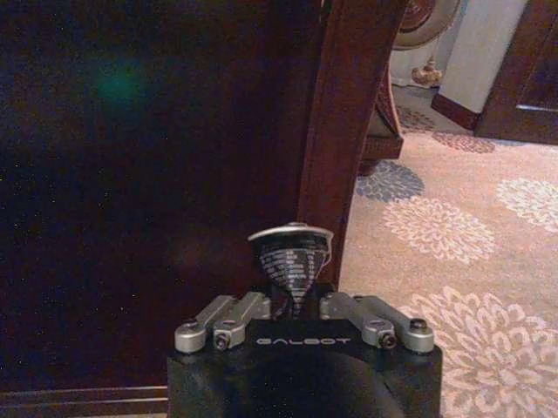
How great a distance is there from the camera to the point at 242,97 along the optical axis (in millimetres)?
339

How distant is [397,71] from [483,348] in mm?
2257

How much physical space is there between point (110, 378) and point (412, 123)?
183.7 centimetres

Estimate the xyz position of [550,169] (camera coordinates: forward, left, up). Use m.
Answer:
(1.492, -1.217, 0.183)

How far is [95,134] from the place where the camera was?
33.7 cm

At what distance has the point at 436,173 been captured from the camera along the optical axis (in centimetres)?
135.7

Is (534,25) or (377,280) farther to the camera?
(534,25)

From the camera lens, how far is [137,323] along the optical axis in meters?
0.46

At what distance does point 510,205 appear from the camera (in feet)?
3.93

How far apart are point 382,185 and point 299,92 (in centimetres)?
97.2

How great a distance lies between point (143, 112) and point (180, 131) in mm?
38

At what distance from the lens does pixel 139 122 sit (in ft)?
1.10

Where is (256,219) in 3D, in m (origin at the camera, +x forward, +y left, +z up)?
(0.416, 0.022, -0.010)

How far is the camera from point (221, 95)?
1.098 feet

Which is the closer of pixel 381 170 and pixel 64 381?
pixel 64 381

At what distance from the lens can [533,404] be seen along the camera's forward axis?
2.006ft

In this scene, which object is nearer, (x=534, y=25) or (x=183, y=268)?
(x=183, y=268)

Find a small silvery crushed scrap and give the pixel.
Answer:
(290, 252)
